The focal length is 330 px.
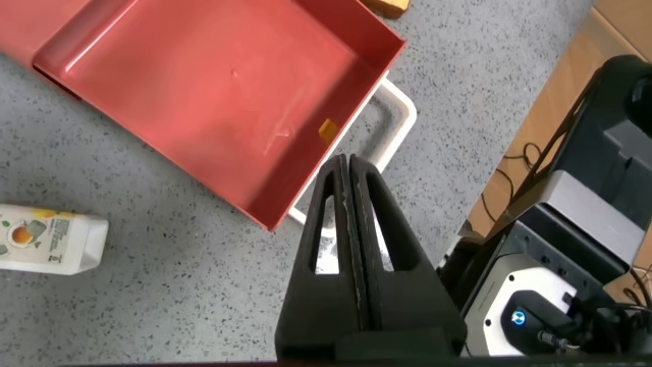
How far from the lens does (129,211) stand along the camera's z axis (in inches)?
10.55

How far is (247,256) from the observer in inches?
11.28

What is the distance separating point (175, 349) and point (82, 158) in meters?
0.17

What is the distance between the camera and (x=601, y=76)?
0.45m

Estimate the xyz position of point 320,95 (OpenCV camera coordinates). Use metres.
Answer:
(0.001, -0.083, 0.313)

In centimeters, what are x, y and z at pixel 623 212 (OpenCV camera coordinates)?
(38.5, 3.8, 41.2)

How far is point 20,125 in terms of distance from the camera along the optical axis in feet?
0.84

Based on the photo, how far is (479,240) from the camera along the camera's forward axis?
0.49 metres

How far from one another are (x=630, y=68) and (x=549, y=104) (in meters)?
1.16

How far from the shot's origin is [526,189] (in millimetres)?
443

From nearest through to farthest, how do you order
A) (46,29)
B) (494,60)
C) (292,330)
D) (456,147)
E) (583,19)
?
(292,330) < (46,29) < (456,147) < (494,60) < (583,19)

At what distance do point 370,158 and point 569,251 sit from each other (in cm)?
30.1

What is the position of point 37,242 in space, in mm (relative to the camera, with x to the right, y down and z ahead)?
(-187, 40, 216)

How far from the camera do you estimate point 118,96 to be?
0.27 meters

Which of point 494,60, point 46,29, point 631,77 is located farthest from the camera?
point 631,77

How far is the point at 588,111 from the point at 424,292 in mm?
506

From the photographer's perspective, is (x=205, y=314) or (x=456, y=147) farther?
(x=456, y=147)

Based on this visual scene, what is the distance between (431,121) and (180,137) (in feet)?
0.80

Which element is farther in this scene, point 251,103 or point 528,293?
point 528,293

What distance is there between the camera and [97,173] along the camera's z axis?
10.44 inches

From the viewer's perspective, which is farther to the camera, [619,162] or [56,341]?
[619,162]

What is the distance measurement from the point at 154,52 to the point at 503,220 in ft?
1.47

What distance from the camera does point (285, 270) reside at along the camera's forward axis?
293 millimetres
